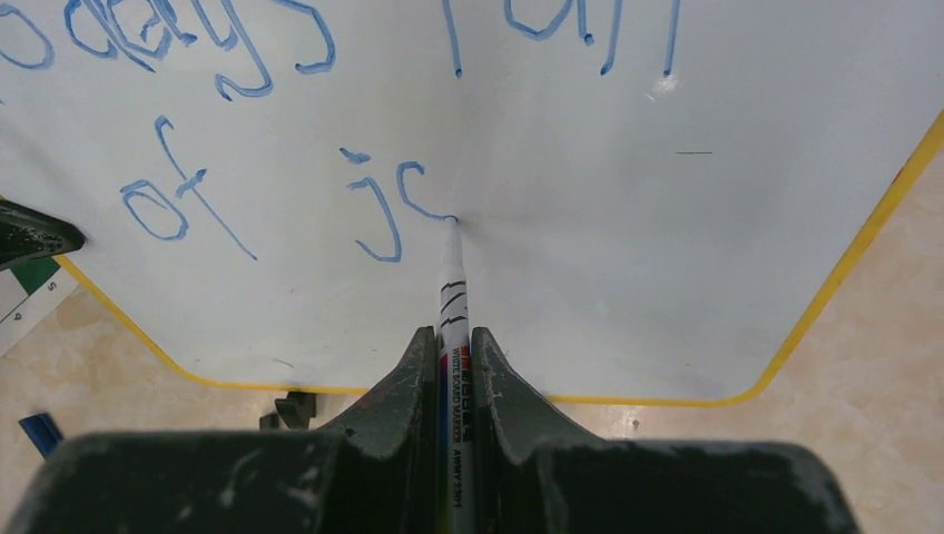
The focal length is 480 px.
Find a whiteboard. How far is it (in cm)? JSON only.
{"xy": [660, 145], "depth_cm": 15.0}
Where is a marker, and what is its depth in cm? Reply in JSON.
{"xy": [456, 505], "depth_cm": 8.8}
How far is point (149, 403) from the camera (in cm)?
34.3
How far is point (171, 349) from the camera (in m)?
0.285
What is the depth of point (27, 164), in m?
0.185
